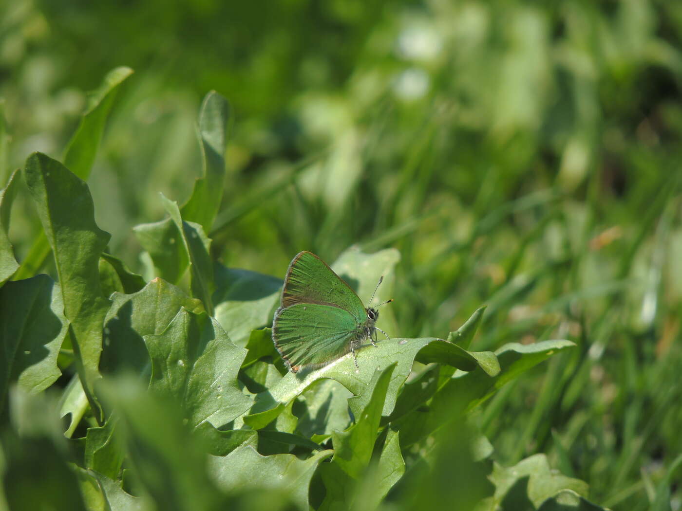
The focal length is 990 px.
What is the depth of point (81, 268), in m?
0.151
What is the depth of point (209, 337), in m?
0.144
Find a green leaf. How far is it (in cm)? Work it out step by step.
Position in the image: (73, 257)
Edges: (51, 158), (100, 418)
Size in the image = √((100 − 51)² + (418 − 158)²) = 265 px
Actual size ≈ 4.0 cm
Distance = focal length × actual size / size in the image = 990 × 4.0 / 265 = 14.9 cm
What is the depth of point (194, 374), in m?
0.143
